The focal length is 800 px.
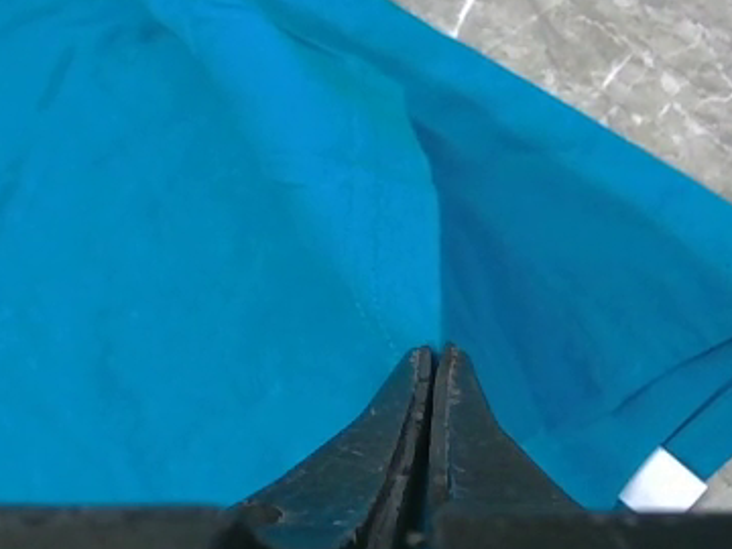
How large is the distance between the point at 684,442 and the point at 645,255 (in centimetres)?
7.3

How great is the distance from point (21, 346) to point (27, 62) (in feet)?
0.39

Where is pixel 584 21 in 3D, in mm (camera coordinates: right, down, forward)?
(87, -101, 310)

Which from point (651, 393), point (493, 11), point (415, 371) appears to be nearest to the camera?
point (415, 371)

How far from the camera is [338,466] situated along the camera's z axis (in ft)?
0.30

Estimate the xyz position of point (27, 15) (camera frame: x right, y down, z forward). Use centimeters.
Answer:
(-14.0, -10.9, 35.2)

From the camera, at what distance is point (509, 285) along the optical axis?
0.31 meters

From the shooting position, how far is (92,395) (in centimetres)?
34.1

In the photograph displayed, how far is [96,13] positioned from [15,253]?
0.344 feet

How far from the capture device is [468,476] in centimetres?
8.7

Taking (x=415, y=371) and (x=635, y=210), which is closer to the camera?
(x=415, y=371)

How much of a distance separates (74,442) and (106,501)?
0.03m

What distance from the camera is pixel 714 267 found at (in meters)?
0.29

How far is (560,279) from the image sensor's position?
30.3cm

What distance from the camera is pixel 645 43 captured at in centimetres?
30.5

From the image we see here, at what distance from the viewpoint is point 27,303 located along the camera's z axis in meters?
0.35

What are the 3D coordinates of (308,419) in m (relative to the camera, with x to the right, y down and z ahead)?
(-0.022, 0.057, 0.323)

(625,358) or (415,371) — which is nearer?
(415,371)

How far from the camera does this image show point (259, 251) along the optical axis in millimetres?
329

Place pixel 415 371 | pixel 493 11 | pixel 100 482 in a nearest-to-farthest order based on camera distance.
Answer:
1. pixel 415 371
2. pixel 493 11
3. pixel 100 482

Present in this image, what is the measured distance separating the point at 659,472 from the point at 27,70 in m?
0.30

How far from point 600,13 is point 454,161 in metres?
0.08

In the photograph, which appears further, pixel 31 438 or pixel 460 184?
pixel 31 438
